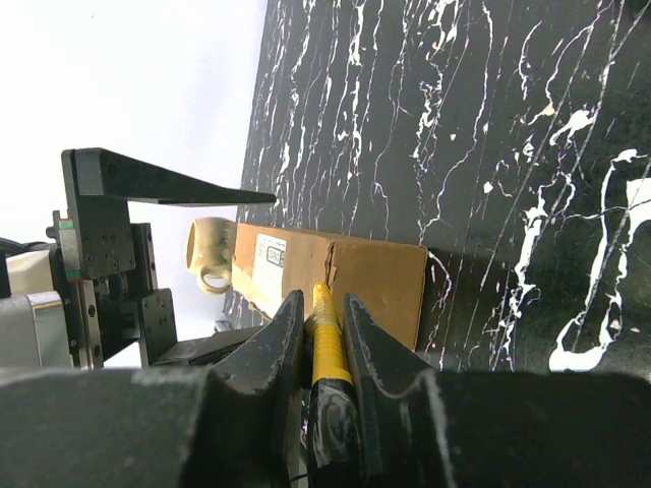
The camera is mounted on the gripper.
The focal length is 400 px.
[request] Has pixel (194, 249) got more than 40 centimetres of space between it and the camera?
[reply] Yes.
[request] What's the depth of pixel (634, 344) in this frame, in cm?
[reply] ~15.4 centimetres.
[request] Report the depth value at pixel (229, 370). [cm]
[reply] ~7.7 centimetres.
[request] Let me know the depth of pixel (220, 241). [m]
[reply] ~0.625 metres.
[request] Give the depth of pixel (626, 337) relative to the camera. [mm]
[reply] ~157 millimetres.
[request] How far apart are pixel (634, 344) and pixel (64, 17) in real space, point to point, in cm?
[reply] ~86.6 centimetres.
